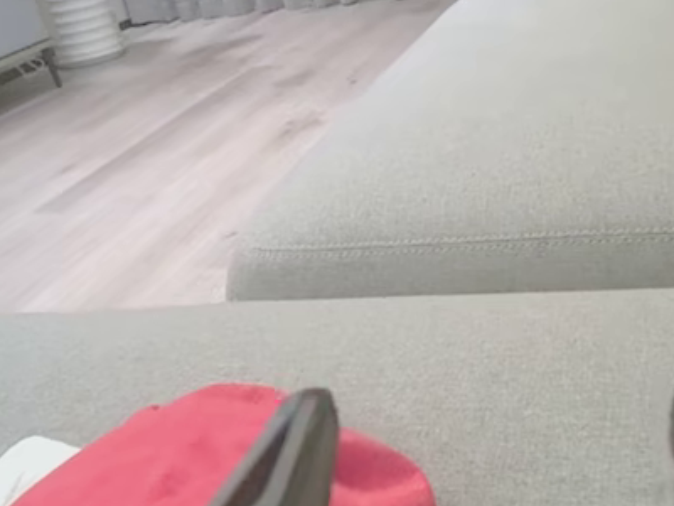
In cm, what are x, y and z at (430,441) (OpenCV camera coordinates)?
(4.0, 8.2, 35.5)

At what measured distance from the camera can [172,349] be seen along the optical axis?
507 millimetres

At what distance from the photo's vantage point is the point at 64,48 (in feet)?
11.810

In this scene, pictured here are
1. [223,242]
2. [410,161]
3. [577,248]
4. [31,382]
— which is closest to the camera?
[31,382]

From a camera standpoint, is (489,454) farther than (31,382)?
No

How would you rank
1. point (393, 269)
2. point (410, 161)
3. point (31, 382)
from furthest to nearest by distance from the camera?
point (410, 161)
point (393, 269)
point (31, 382)

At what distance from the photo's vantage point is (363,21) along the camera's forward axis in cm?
354.1

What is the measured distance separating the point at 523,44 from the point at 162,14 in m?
3.609

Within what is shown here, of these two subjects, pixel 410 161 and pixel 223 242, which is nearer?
pixel 410 161

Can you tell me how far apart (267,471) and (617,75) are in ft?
2.771

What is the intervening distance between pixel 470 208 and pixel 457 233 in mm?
28

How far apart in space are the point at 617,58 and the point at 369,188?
0.362 metres

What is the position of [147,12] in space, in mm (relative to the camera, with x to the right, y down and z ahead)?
(-890, -1150, 4391)

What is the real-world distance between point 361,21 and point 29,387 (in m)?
3.220

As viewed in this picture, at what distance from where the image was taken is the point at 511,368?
0.395m

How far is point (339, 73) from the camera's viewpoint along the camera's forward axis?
2.768 metres

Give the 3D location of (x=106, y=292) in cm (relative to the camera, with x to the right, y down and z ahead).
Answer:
(-40.0, 7.5, 156.8)

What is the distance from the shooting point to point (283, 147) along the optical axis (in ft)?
7.071

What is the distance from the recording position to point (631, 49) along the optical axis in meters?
0.936

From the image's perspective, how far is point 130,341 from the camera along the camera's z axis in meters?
0.532

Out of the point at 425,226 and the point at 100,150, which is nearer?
the point at 425,226

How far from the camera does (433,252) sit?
26.22 inches

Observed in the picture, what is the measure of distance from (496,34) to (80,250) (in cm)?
102.4
